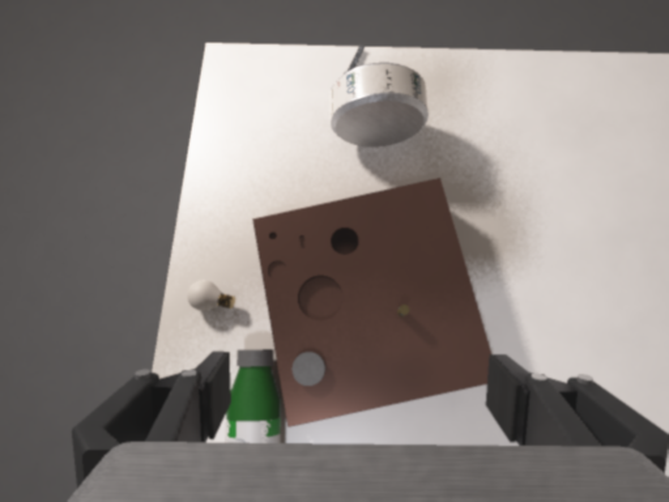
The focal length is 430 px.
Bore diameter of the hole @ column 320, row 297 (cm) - 3.6 centimetres
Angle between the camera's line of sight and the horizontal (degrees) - 76°
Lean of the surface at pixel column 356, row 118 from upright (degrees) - 0°
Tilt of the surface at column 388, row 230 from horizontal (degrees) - 0°
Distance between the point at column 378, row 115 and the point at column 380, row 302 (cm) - 15.5 centimetres
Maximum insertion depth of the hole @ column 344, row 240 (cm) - 3.3 centimetres
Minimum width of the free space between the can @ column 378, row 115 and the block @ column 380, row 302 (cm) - 5.4 centimetres
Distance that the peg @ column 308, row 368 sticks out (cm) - 0.8 centimetres
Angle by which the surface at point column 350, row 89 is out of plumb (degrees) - 56°
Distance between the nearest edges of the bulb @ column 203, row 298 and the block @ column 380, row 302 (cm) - 3.3 centimetres
